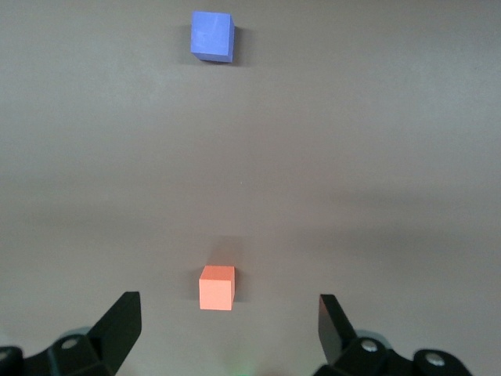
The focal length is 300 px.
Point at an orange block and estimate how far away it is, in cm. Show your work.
Location: (216, 282)
Edge pixels: (216, 265), (216, 309)
Size in the image = 309 − 265 = 44 px
Real size ≈ 8.4 cm
Distance from the camera = focal length × real size ÷ size in the image = 300 × 8.4 ÷ 44 = 57.3 cm
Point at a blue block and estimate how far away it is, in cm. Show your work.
Location: (213, 29)
Edge pixels: (191, 35), (233, 38)
Size in the image = √((233 − 191)² + (38 − 35)²) = 42 px
Real size ≈ 6.7 cm
Distance from the camera = focal length × real size ÷ size in the image = 300 × 6.7 ÷ 42 = 47.9 cm
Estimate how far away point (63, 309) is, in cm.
66.2
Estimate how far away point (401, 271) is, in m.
0.61
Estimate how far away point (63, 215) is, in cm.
61.2
